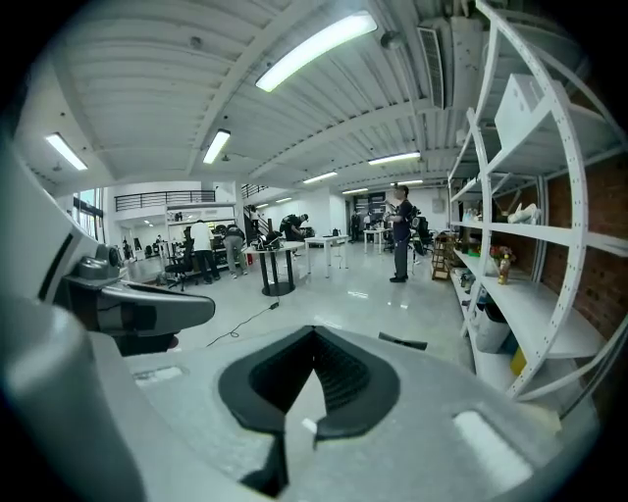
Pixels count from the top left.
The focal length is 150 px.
Prompt: What's the distance to pixel (412, 181) from the camera position (m)? Tell me briefly.
Response: Depth: 4.50 meters.

Prompt: What's the camera's distance to pixel (216, 254) (m)? Tell me briefly.
Response: 3.49 meters from the camera.

Prompt: pixel (357, 181) or pixel (289, 298) nearer to camera
Tell me briefly.
Response: The closer one is pixel (289, 298).

Prompt: Let me know the depth of pixel (204, 256). Measure in m. Tell me briefly.
Response: Approximately 2.78 meters.

Prompt: I'd like the distance from the camera to pixel (340, 277). Measure in m. Tell me briefly.
Response: Somewhere near 2.76 meters.

